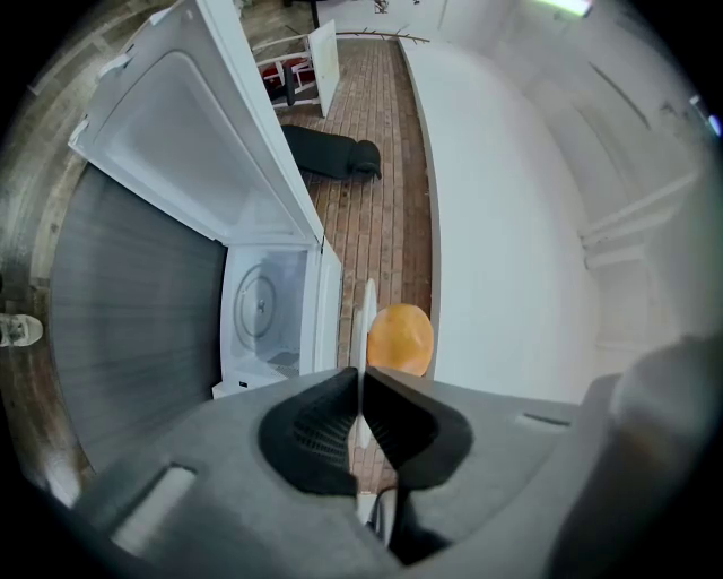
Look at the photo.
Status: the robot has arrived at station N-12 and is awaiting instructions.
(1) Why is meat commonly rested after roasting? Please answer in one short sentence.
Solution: Resting helps the meat retain its juices when it is carved.
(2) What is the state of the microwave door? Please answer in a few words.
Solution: It is open.
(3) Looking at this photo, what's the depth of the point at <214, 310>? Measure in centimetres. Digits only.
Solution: 33.7
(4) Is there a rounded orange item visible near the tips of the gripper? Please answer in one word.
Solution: Yes
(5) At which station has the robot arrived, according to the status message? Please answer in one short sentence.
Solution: The robot has arrived at station N-12.
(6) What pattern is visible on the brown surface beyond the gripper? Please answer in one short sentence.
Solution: The brown surface has a pattern of wood-like planks with visible seams.
